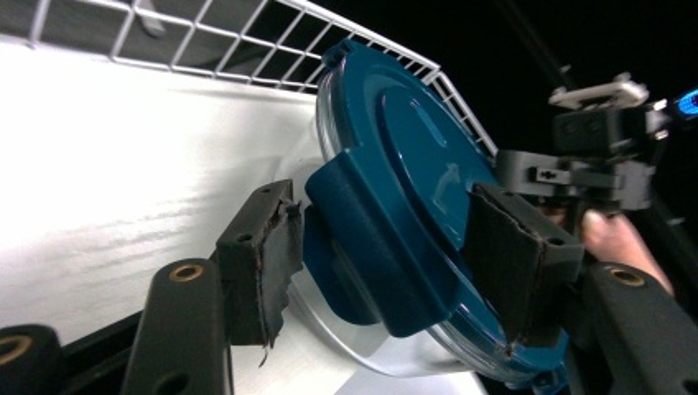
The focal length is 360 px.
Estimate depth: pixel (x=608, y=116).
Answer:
Looks like 24.8 cm.
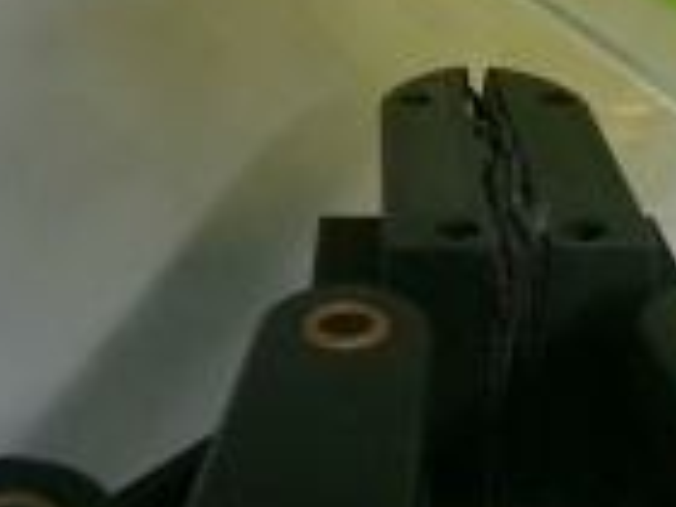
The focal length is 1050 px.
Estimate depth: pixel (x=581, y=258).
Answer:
Looks like 7.8 cm.
